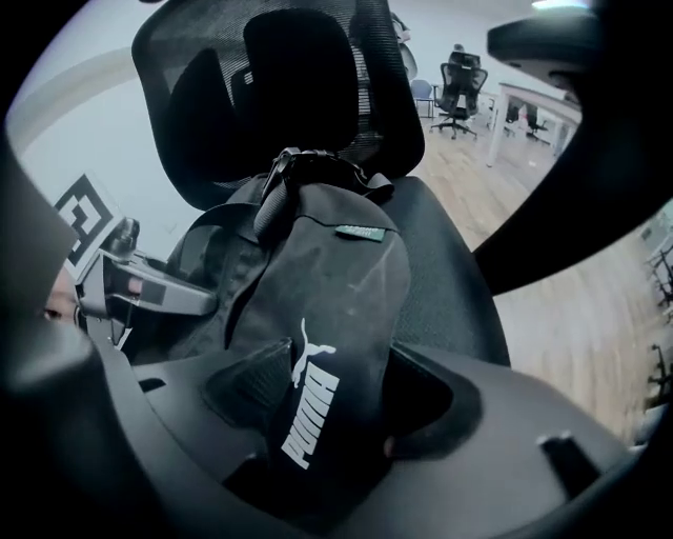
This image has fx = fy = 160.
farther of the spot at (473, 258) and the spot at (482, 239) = spot at (482, 239)
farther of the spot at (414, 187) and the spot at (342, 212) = spot at (414, 187)
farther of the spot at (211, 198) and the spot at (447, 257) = spot at (211, 198)
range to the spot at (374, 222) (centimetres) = 11
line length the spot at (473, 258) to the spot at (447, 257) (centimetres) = 3
